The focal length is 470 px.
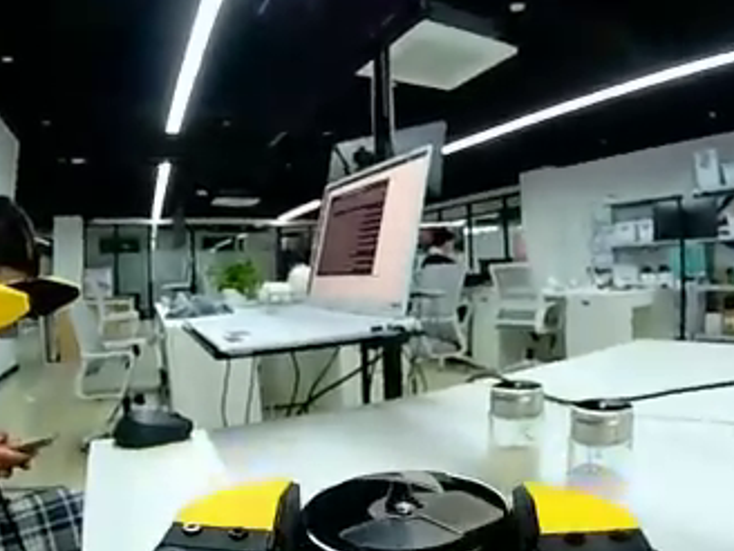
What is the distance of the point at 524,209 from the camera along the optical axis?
17.594 ft

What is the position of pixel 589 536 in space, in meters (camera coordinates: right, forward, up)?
(0.041, 0.072, -0.049)

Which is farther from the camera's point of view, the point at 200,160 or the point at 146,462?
the point at 200,160

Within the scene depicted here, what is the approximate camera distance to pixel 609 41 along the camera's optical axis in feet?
10.218

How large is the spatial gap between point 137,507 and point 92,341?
250.7 centimetres

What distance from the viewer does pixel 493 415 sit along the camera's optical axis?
36.2 cm

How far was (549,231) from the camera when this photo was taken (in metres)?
5.211

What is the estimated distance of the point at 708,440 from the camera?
372 millimetres

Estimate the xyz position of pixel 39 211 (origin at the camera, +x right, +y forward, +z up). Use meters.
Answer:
(-3.956, 4.647, 0.745)

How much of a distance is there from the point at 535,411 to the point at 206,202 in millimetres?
5393

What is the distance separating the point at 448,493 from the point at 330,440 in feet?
1.413

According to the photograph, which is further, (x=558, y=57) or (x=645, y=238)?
(x=645, y=238)

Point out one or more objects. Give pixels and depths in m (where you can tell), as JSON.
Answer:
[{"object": "laptop", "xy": [365, 236], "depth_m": 0.752}, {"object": "cable", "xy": [683, 393]}]

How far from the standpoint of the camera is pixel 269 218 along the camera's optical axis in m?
5.363

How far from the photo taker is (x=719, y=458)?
12.86 inches

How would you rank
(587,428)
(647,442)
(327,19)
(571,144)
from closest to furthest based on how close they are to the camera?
(587,428) < (647,442) < (327,19) < (571,144)

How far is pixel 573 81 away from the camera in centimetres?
383.1

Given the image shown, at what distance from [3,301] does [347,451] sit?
363mm
